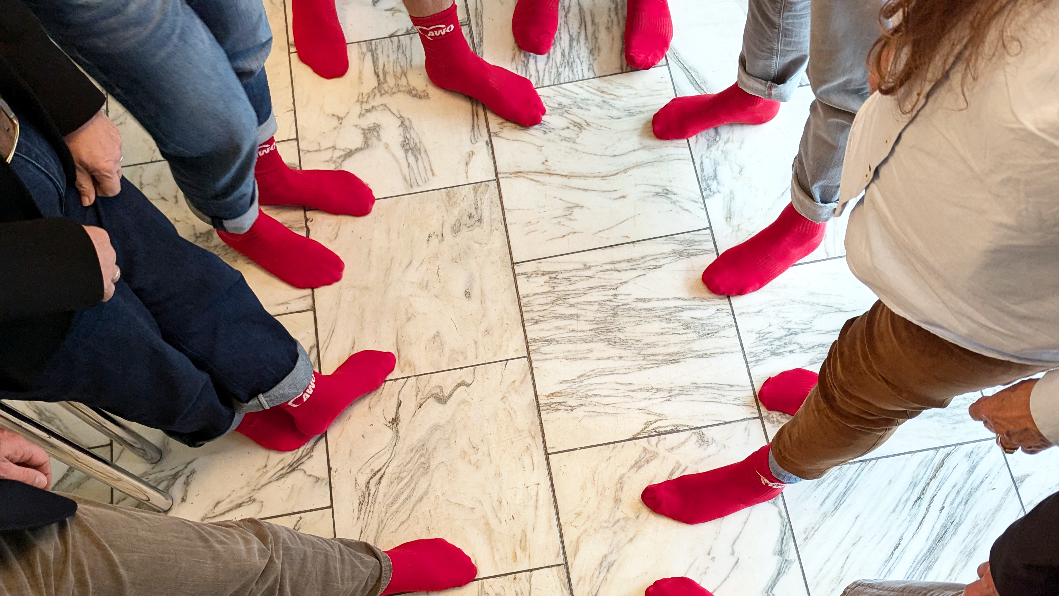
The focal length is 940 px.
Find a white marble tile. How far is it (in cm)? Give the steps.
Pixel: (631, 342)
Endpoints: (525, 317), (745, 369)
Span in pixels = sqrt((745 - 525)**2 + (369 - 317)**2) = 226 px
Real span ~ 45.1 cm
Depth = focal length * real span / span in pixels = 940 * 45.1 / 226 = 187.6 cm
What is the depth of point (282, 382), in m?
1.62
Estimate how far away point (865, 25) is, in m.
1.32
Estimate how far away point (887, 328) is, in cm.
119.2
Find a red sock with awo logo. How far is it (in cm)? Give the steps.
Pixel: (308, 185)
Endpoints: (254, 169), (374, 203)
Span in pixels = sqrt((374 - 254)**2 + (203 - 169)**2) = 125 px
Real span ~ 26.2 cm
Depth = focal length * real span / span in pixels = 940 * 26.2 / 125 = 197.0 cm
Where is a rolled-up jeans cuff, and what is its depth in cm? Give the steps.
Pixel: (283, 386)
Endpoints: (239, 413), (311, 363)
Span in pixels = sqrt((311 - 239)**2 + (413 - 363)**2) = 88 px
Real span ~ 15.2 cm
Depth = focal length * real span / span in pixels = 940 * 15.2 / 88 = 162.4 cm
